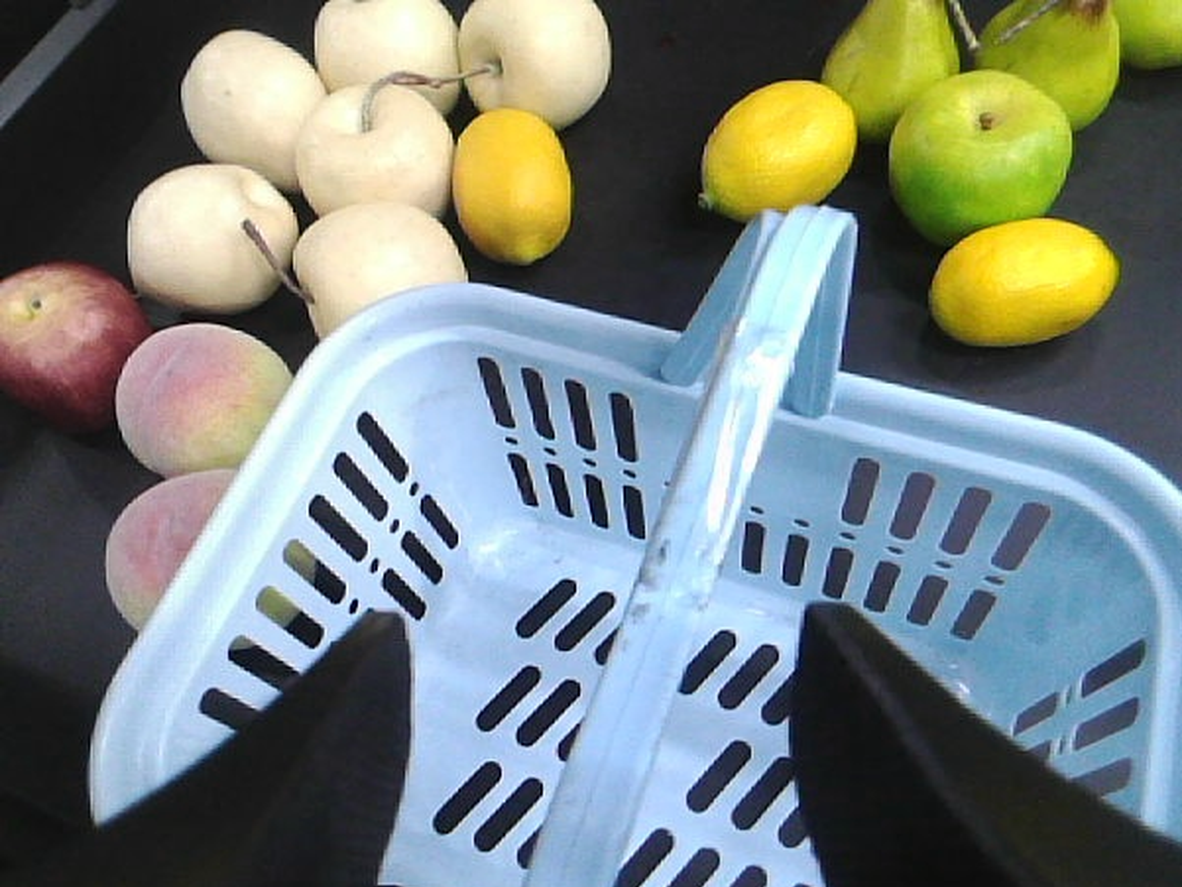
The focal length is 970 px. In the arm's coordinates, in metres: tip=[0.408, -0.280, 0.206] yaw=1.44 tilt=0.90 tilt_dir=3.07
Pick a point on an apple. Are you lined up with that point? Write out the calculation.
Apple: pixel (71, 323)
Spot straight below the gripper: (619, 750)
Error right in the picture ≈ -0.260 m
Error up in the picture ≈ 0.237 m
Picture right, in the arm's axes = (cos(yaw), sin(yaw)) = (cos(1.44), sin(1.44)) = (0.130, 0.991)
Picture up, in the arm's axes = (-sin(yaw), cos(yaw)) = (-0.991, 0.130)
Move = error right · picture right + error up · picture up = -0.260 · (0.130, 0.991) + 0.237 · (-0.991, 0.130) = (-0.269, -0.227) m
Target = tip + move = (0.408, -0.280) + (-0.269, -0.227) = (0.139, -0.507) m
Length of the move = √((-0.269)² + (-0.227)²) = 0.352 m
Lined up (within 0.02 m)? 0.352 ≥ 0.02, so no
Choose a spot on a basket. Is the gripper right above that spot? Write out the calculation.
Basket: pixel (465, 467)
Spot straight below the gripper: (619, 750)
Error right in the picture ≈ -0.068 m
Error up in the picture ≈ 0.151 m
Picture right, in the arm's axes = (cos(yaw), sin(yaw)) = (cos(1.44), sin(1.44)) = (0.130, 0.991)
Picture up, in the arm's axes = (-sin(yaw), cos(yaw)) = (-0.991, 0.130)
Move = error right · picture right + error up · picture up = -0.068 · (0.130, 0.991) + 0.151 · (-0.991, 0.130) = (-0.158, -0.048) m
Target = tip + move = (0.408, -0.280) + (-0.158, -0.048) = (0.250, -0.328) m
Length of the move = √((-0.158)² + (-0.048)²) = 0.165 m
Lined up (within 0.02 m)? 0.165 ≥ 0.02, so no
